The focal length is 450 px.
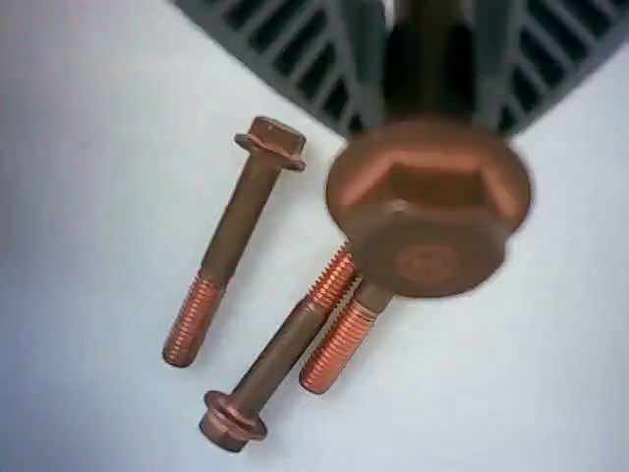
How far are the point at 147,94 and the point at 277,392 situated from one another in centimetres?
18.7

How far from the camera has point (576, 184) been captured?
27.9cm

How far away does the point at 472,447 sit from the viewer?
0.275 meters

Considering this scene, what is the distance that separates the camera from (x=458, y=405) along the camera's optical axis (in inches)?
10.79

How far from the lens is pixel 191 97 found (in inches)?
10.12

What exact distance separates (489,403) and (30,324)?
0.273m

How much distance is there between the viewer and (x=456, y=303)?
0.898 ft

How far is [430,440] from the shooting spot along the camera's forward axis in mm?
272

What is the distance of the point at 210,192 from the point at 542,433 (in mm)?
252

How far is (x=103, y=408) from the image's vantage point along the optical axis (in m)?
0.255

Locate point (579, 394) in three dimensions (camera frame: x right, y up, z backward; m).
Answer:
(0.173, -0.103, -0.281)

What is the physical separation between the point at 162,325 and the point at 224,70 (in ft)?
0.497

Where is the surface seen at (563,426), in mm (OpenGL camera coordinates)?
(163, -123, -280)

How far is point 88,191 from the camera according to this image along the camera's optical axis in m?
0.253

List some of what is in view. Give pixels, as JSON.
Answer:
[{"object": "copper bolt", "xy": [428, 217]}]
